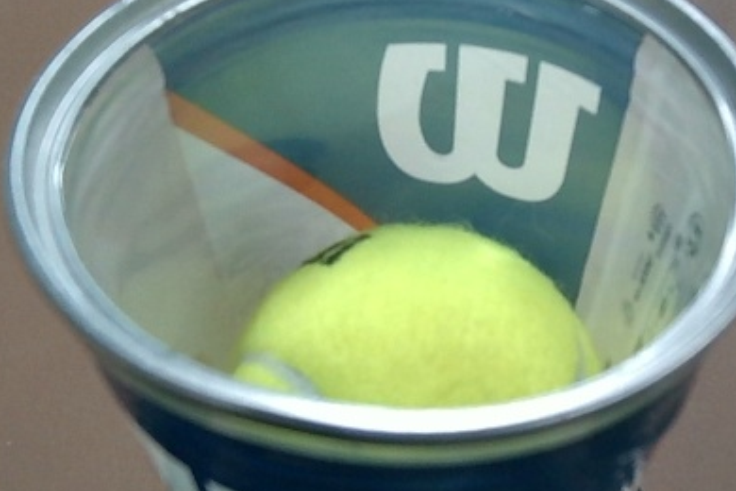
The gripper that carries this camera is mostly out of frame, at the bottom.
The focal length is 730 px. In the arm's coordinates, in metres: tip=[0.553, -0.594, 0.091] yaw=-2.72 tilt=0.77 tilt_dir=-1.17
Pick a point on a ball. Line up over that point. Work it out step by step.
Ball: pixel (406, 314)
Going straight down, the gripper lands at: (422, 485)
Offset right in the image ≈ -0.002 m
Offset up in the image ≈ 0.016 m
Image right, in the arm's axes = (cos(yaw), sin(yaw)) = (cos(-2.72), sin(-2.72)) = (-0.912, -0.409)
Image up, in the arm's axes = (-sin(yaw), cos(yaw)) = (0.409, -0.912)
Move = offset right * image right + offset up * image up = -0.002 * (-0.912, -0.409) + 0.016 * (0.409, -0.912) = (0.008, -0.014) m
Target = tip + move = (0.553, -0.594) + (0.008, -0.014) = (0.561, -0.608) m
Distance to move = sqrt(0.008^2 + (-0.014)^2) = 0.016 m
Lined up before moving (within 0.02 m)? 0.016 < 0.02, so yes
